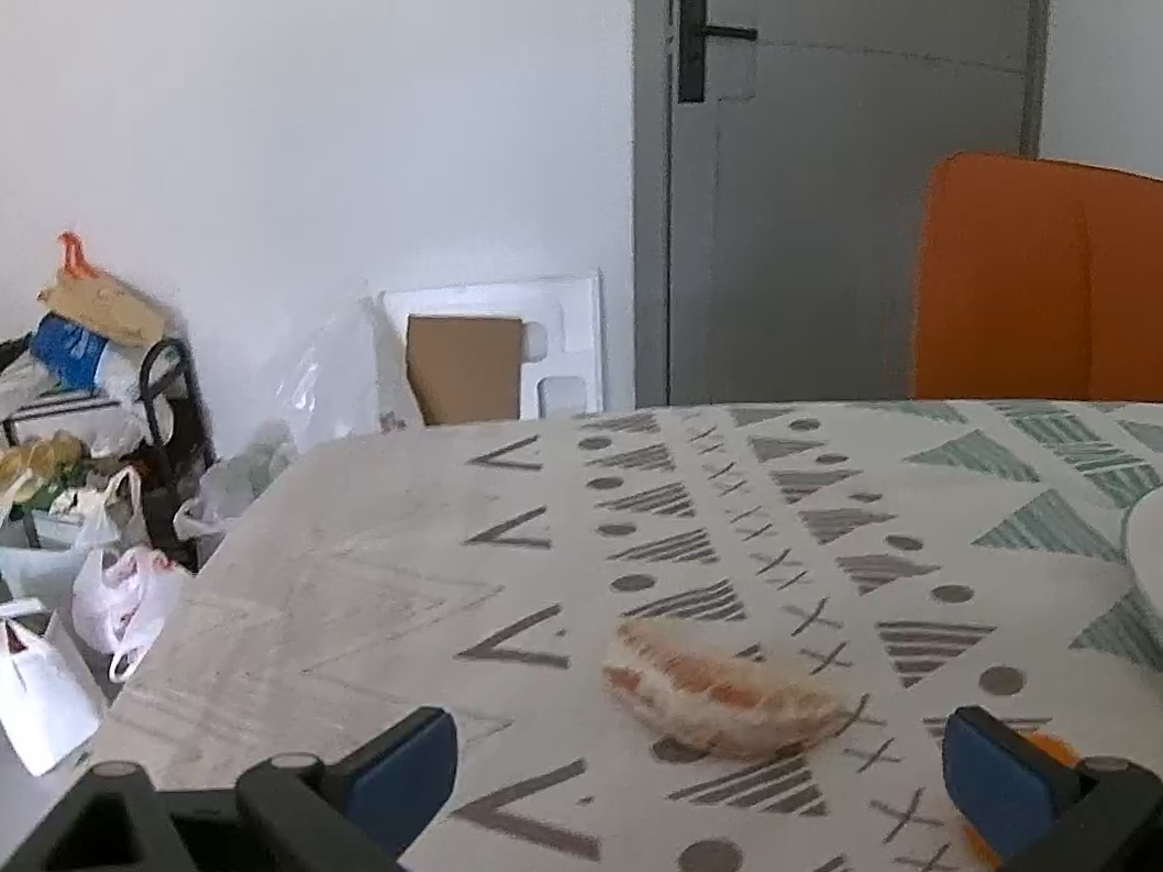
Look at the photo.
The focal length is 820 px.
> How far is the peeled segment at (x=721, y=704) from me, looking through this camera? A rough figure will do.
Roughly 0.26 m
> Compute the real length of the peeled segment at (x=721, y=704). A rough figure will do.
Roughly 0.08 m
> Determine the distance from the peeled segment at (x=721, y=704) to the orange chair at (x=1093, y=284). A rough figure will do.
Roughly 0.72 m
